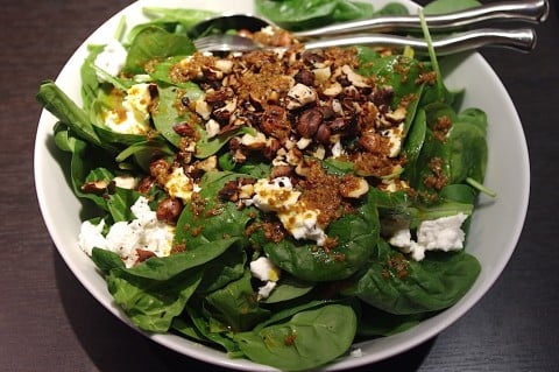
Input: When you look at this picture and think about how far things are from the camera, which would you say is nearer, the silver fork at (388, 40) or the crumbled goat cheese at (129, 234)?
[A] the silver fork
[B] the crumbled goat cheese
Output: B
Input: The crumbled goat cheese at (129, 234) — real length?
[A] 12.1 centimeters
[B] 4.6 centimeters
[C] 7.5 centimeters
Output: B
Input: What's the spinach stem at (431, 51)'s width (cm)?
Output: 0.3 centimeters.
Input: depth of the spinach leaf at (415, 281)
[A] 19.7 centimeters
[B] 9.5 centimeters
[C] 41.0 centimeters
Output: C
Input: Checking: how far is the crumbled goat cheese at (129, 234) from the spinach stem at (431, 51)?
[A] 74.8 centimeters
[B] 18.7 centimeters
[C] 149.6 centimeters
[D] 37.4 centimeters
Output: B
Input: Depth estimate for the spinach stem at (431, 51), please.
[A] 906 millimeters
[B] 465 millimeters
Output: B
